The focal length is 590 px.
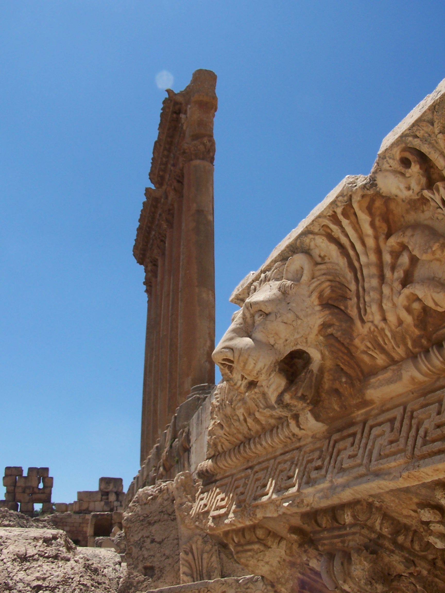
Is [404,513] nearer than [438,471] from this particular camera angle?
No

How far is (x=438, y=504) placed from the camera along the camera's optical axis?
8.84 feet

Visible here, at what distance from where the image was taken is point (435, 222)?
2.51 meters

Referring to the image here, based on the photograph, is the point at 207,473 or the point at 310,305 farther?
the point at 207,473

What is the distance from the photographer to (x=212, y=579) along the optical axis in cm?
460

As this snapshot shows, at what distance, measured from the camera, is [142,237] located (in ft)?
61.2

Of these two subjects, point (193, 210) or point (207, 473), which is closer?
point (207, 473)

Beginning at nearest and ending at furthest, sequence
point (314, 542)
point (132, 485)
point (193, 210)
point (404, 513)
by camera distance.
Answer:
point (404, 513) → point (314, 542) → point (193, 210) → point (132, 485)

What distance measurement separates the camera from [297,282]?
10.6 feet

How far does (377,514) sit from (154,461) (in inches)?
297

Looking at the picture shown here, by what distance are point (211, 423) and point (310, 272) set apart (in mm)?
1988

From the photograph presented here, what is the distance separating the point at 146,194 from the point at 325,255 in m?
13.7

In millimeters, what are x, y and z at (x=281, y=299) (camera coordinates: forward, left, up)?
(3244, -328, -15)

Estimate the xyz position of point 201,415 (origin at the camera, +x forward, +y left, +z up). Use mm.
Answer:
(5836, 211, -1180)

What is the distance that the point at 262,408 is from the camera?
359 centimetres

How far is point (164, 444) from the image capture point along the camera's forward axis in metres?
8.85

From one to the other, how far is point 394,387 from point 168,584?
329 centimetres

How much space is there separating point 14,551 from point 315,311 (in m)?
3.30

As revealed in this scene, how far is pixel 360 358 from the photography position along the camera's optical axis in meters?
2.96

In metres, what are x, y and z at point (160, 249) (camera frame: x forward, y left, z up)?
(16.94, 1.79, 1.36)

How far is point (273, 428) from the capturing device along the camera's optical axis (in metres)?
3.67

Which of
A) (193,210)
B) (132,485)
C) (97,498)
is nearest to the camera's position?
(193,210)

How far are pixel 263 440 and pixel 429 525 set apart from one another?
3.93 feet
